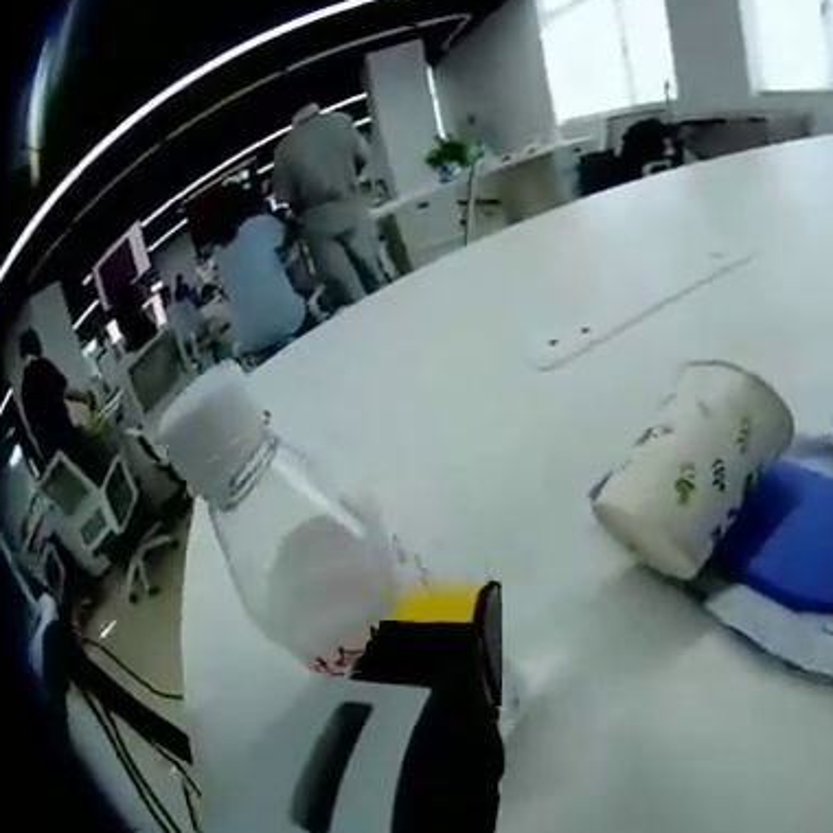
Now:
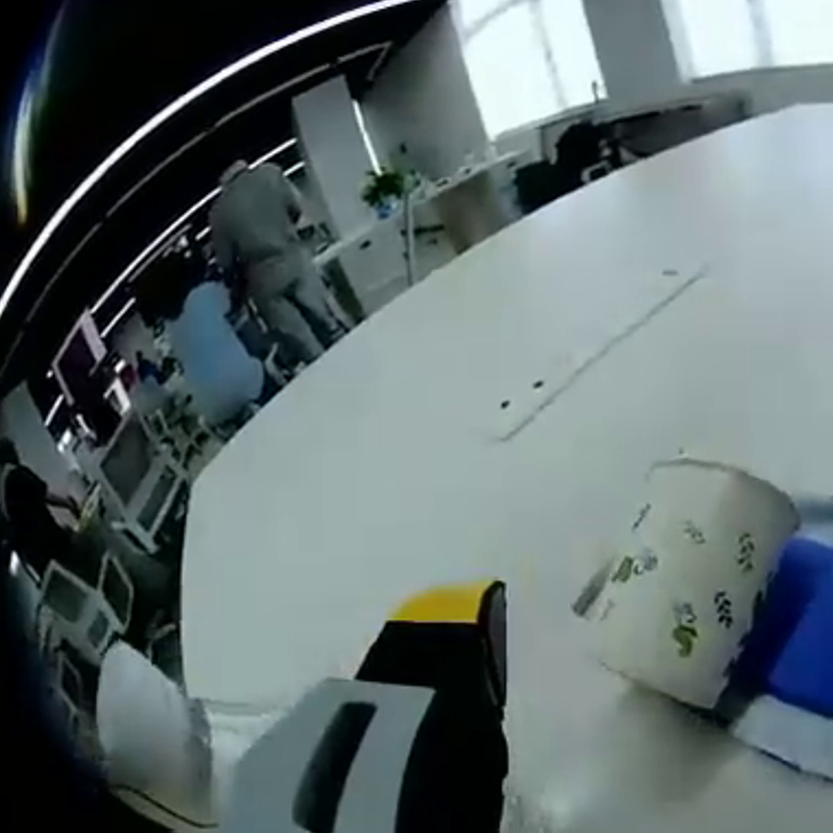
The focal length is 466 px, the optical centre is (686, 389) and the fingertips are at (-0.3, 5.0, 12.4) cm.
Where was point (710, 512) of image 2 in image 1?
[721, 396]
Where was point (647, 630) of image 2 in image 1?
[654, 482]
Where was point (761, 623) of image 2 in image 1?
[748, 510]
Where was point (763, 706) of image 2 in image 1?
[738, 592]
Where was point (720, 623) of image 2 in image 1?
[714, 485]
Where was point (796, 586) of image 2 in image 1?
[782, 495]
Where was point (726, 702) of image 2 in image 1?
[707, 577]
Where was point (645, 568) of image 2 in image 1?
[662, 434]
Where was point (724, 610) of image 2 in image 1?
[719, 475]
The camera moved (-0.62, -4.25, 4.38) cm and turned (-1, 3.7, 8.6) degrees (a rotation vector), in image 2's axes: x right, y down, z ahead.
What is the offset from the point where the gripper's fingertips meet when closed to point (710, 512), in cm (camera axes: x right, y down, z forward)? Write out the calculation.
Match in image 1: (721, 396)
Lens distortion: small
Without the rotation = (721, 396) rotated by (1, -3.7, -8.6) degrees = (691, 385)
Parallax in y = 385 − 512 = -127 px
Pixels from centre = 385 − 389 = -4 px
Depth = (focal length × move down − pixels from centre × move ahead) ÷ parallax = (466 × (-4.25) − (-4) × 4.38) ÷ (-127) = (-1980.5 − (-17.52)) ÷ (-127) = -1962.98 ÷ (-127) = 15.5 cm
Right of the camera = (x − centre x) × depth ÷ focal length = (710 − 686) × 15.5 ÷ 466 = 0.8 cm
Down from the camera = (y − centre y) × depth ÷ focal length = (512 − 389) × 15.5 ÷ 466 = 4.1 cm
Offset = (right, down, depth) − fingertips = (0.8, 4.1, 15.5) − (-0.3, 5.0, 12.4) = (1.1, -0.9, 3.1) cm
Is that point where the fingertips would close? no
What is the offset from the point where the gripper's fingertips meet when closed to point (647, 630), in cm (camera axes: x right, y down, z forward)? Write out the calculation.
Match in image 1: (654, 482)
Lens distortion: too large to triangulate
Depth by eye ≈ 13.4 cm
Right of the camera ≈ -1.2 cm
Down from the camera ≈ 7.7 cm
Offset = (right, down, depth) − fingertips = (-1.2, 7.7, 13.4) − (-0.3, 5.0, 12.4) = (-0.9, 2.7, 1.0) cm
Is that point where the fingertips would close? no
